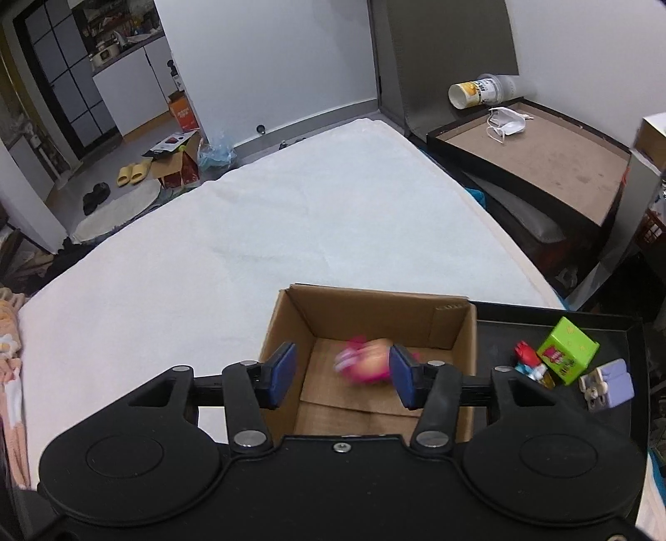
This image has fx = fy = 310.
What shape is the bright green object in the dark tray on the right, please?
Roughly a cube
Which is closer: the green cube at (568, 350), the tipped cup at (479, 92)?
the green cube
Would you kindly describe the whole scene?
A black two-fingered gripper with blue tips reaches over a white-covered table, where an open cardboard box holds a blurry pink object. To the right, a dark tray holds a few small colourful items, and a face mask lies in another shallow tray farther back. In the background there are slippers on the floor, some boxes and a dark-framed door with glass panes.
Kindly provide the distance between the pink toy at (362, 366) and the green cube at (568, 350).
approximately 18.8 centimetres
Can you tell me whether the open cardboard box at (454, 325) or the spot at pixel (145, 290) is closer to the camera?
the open cardboard box at (454, 325)
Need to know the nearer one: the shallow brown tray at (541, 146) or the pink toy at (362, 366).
the pink toy
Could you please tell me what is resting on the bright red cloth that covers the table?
The cloth covering the table is actually white, and an open cardboard box is resting on it.
